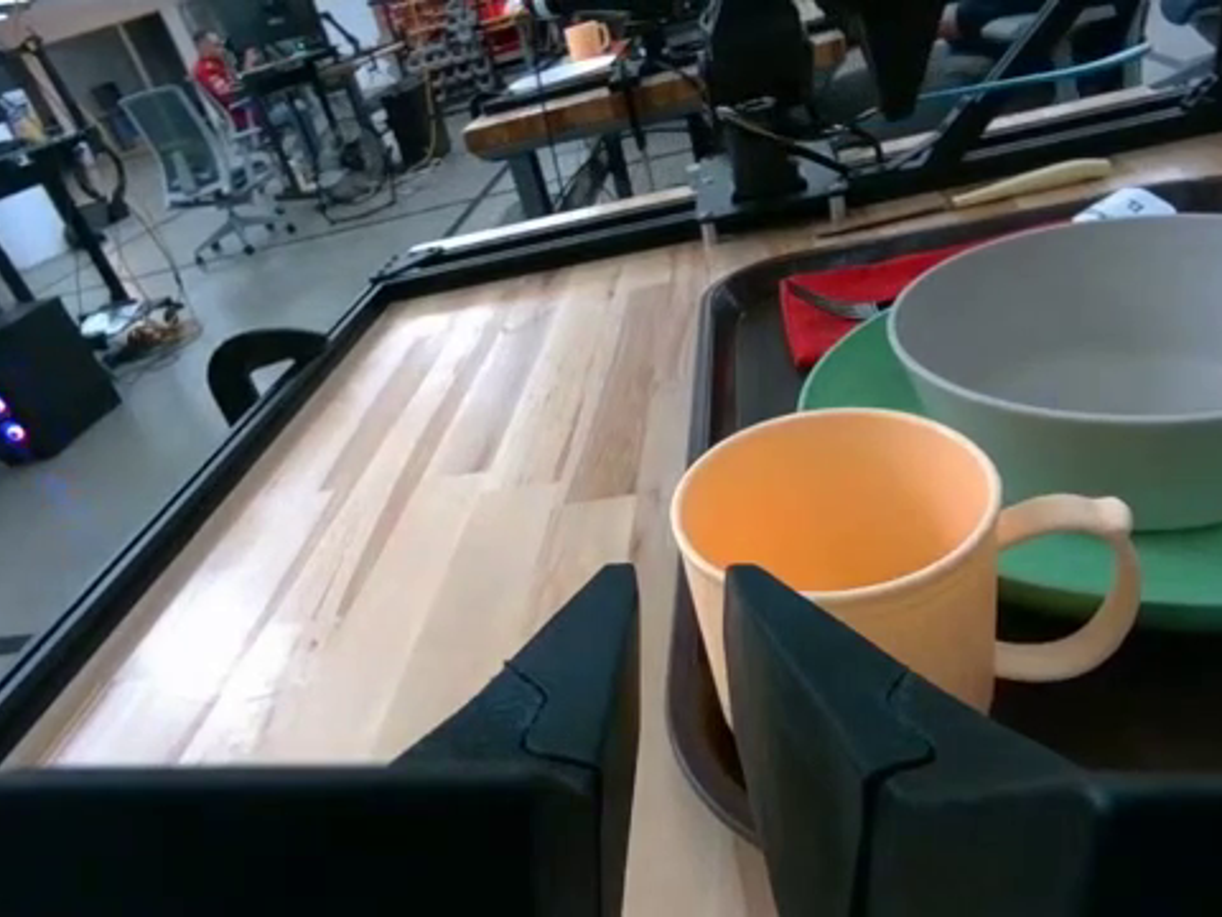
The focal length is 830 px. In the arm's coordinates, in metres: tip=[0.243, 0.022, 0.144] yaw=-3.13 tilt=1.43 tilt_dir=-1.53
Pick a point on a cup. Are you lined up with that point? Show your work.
Cup: at (846, 497)
Where the gripper would land if it went straight down: below the picture
Error right in the picture: about 0.044 m
Error up in the picture: about 0.133 m
Picture right, in the arm's axes = (cos(yaw), sin(yaw)) = (cos(-3.13), sin(-3.13)) = (-1.000, -0.012)
Picture up, in the arm's axes = (-sin(yaw), cos(yaw)) = (0.012, -1.000)
Move = error right * picture right + error up * picture up = 0.044 * (-1.000, -0.012) + 0.133 * (0.012, -1.000) = (-0.042, -0.134) m
Goal = tip + move = (0.243, 0.022) + (-0.042, -0.134) = (0.201, -0.112) m
Distance to move = sqrt((-0.042)^2 + (-0.134)^2) = 0.140 m
Lined up (within 0.02 m)? 0.140 >= 0.02, so no
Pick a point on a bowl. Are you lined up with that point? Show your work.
Bowl: at (1162, 355)
Where the gripper would land if it went straight down: below the picture
Error right in the picture: about 0.206 m
Error up in the picture: about 0.251 m
Picture right, in the arm's axes = (cos(yaw), sin(yaw)) = (cos(-3.13), sin(-3.13)) = (-1.000, -0.012)
Picture up, in the arm's axes = (-sin(yaw), cos(yaw)) = (0.012, -1.000)
Move = error right * picture right + error up * picture up = 0.206 * (-1.000, -0.012) + 0.251 * (0.012, -1.000) = (-0.203, -0.253) m
Goal = tip + move = (0.243, 0.022) + (-0.203, -0.253) = (0.040, -0.231) m
Distance to move = sqrt((-0.203)^2 + (-0.253)^2) = 0.324 m
Lined up (within 0.02 m)? 0.324 >= 0.02, so no
